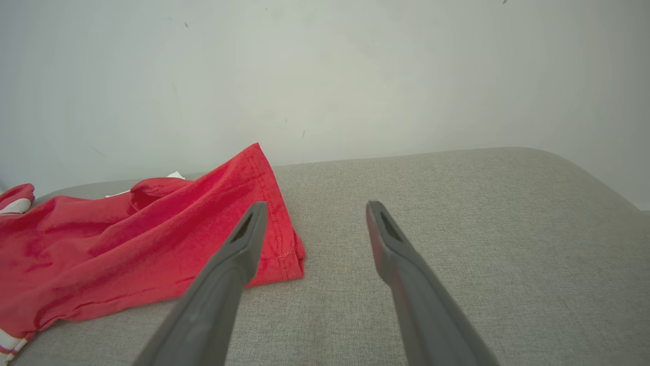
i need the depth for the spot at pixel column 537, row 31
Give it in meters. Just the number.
0.414
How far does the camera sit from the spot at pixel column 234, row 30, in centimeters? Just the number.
46.5
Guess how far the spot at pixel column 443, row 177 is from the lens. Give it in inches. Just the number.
13.2
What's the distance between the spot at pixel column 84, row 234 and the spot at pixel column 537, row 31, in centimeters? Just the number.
74.4
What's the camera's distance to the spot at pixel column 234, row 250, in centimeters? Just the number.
8.2
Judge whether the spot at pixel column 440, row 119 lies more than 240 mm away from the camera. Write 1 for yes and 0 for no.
1
